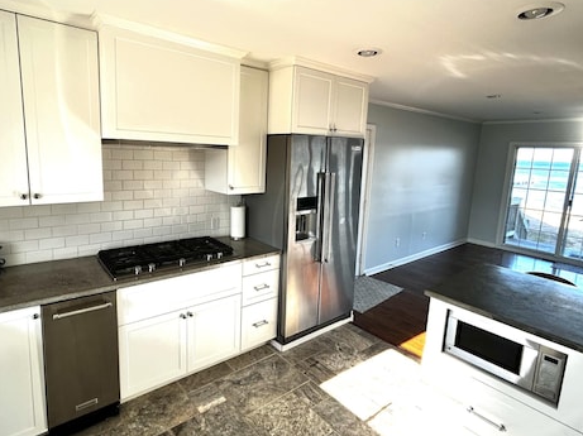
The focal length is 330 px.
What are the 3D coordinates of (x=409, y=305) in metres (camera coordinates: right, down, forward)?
(1.35, 1.00, 3.98)

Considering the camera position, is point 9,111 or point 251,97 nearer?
point 9,111

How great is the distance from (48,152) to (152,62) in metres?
0.81

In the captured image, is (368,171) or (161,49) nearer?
(161,49)

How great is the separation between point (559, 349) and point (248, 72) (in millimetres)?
2518

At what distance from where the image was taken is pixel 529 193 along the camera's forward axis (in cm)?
621

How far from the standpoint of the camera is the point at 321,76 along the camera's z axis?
2.65 m

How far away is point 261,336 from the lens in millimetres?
2851

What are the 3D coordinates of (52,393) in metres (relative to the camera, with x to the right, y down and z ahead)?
(-1.35, 0.99, 1.82)

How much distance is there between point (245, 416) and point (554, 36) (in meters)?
2.94

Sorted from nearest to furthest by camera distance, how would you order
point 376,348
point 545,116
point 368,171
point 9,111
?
point 9,111 → point 376,348 → point 368,171 → point 545,116

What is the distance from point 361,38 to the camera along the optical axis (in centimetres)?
199

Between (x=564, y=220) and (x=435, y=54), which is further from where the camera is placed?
(x=564, y=220)

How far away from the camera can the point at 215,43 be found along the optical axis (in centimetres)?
214

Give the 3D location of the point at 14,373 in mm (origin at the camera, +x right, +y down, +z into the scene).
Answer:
(-1475, 823, 1696)

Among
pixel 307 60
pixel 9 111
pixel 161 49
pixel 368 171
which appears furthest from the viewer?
pixel 368 171

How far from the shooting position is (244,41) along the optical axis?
209cm

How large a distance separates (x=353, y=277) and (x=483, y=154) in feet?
15.7

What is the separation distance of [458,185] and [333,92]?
449 centimetres

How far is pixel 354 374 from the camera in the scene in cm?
270

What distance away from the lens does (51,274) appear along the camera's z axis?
198cm

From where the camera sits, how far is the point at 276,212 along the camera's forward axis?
275cm

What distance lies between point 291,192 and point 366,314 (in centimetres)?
182
